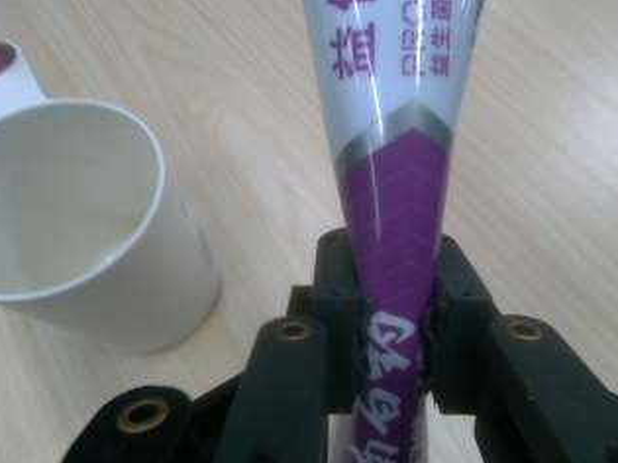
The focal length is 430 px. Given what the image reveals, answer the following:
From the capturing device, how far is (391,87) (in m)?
0.070

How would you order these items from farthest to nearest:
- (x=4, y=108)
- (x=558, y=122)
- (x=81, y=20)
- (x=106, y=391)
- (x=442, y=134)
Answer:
(x=81, y=20), (x=558, y=122), (x=106, y=391), (x=4, y=108), (x=442, y=134)

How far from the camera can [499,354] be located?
0.063 m

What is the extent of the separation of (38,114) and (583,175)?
28.4 cm

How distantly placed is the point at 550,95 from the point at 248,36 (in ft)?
0.721

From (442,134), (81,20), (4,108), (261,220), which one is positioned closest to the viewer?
(442,134)

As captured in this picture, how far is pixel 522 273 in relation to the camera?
22.5 centimetres

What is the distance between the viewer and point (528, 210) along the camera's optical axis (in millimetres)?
243

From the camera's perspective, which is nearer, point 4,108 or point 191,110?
point 4,108

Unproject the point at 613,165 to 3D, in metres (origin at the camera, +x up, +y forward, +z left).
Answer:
(0.042, 0.256, -0.194)

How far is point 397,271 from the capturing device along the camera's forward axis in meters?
0.076

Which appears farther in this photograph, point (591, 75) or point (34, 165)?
point (591, 75)

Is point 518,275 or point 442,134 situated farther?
point 518,275

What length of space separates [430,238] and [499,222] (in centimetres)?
18.7

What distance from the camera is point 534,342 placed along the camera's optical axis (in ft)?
0.209

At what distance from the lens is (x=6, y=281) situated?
0.166 metres

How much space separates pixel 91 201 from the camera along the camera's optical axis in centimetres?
20.5

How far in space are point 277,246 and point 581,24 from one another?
0.297 meters

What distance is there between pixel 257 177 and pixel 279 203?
0.074ft

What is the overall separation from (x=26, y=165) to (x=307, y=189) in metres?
0.135

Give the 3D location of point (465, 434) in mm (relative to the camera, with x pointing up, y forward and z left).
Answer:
(-94, 191, -73)

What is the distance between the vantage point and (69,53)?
0.312 metres

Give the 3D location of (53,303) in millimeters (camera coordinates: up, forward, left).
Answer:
(-21, 132, 75)
